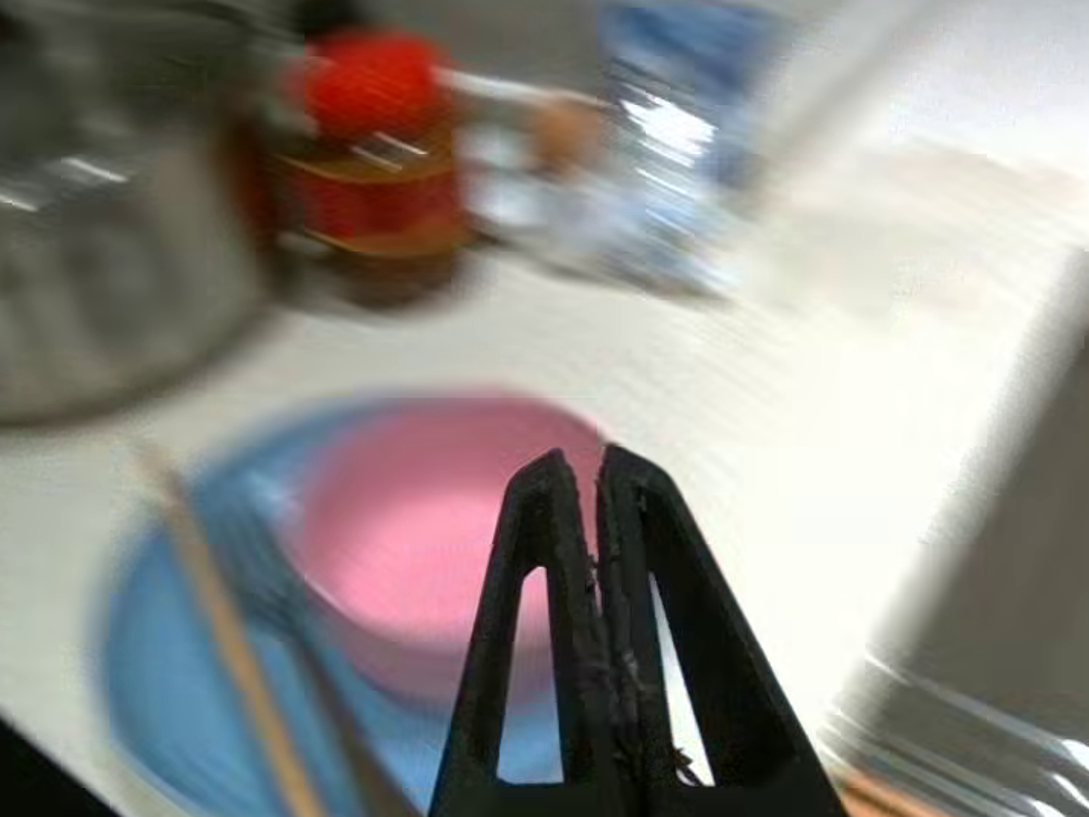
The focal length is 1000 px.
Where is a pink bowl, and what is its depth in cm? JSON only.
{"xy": [408, 486], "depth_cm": 34.4}
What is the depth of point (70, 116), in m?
0.422
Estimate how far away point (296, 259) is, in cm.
52.0
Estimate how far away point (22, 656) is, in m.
0.359
